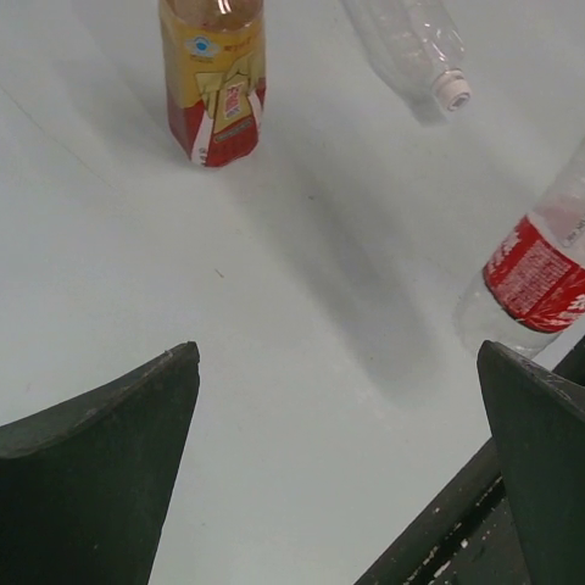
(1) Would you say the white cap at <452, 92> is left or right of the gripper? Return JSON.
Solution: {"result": "right"}
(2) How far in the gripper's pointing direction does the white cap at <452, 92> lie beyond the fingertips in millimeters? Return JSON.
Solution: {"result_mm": 339}
